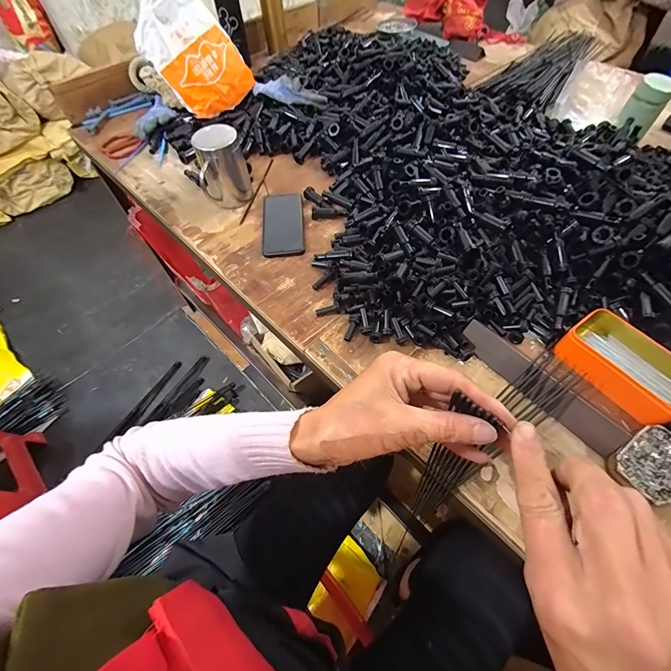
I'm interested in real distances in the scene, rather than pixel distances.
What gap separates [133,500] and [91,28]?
8.162 ft

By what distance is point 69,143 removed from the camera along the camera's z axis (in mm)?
1687

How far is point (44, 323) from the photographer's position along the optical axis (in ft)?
4.515

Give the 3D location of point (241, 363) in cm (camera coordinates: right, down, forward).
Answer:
(-36.4, 10.7, 130.6)

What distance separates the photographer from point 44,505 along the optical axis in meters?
0.262

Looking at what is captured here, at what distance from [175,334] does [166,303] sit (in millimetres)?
155

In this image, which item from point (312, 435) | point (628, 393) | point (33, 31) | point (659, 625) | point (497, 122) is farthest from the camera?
point (33, 31)

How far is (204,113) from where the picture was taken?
0.776 meters

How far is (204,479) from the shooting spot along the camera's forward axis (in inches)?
12.63

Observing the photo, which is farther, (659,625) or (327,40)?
(327,40)

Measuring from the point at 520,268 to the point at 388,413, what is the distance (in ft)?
1.252

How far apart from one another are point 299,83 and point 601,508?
0.937 m

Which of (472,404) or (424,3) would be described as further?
(424,3)

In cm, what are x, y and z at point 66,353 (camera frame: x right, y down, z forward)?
(-107.2, 7.4, 134.4)

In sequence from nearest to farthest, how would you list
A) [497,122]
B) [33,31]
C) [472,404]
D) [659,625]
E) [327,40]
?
[659,625] → [472,404] → [497,122] → [327,40] → [33,31]

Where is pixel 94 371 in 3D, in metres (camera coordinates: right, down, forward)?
(-0.932, 0.140, 1.306)

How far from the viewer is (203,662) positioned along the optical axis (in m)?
0.205

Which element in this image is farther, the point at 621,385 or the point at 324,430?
the point at 621,385

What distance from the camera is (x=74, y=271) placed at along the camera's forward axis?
1.479 meters

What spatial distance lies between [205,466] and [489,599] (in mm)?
352

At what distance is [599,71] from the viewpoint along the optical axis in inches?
25.56

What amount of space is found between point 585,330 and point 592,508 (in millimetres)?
418

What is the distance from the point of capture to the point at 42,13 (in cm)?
167.2
